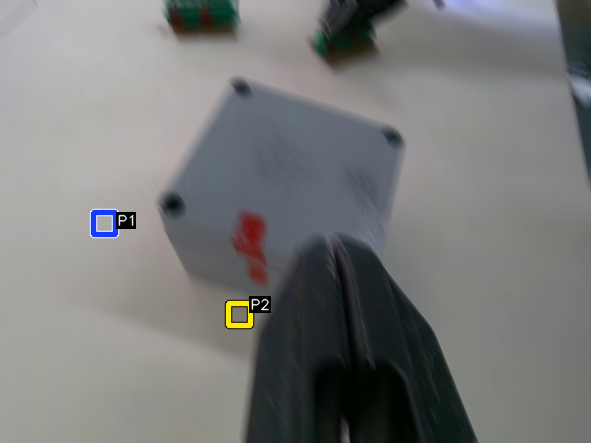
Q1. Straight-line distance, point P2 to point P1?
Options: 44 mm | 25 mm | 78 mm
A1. 78 mm

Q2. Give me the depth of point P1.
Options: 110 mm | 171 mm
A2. 171 mm

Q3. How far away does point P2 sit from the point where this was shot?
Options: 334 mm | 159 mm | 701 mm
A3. 159 mm

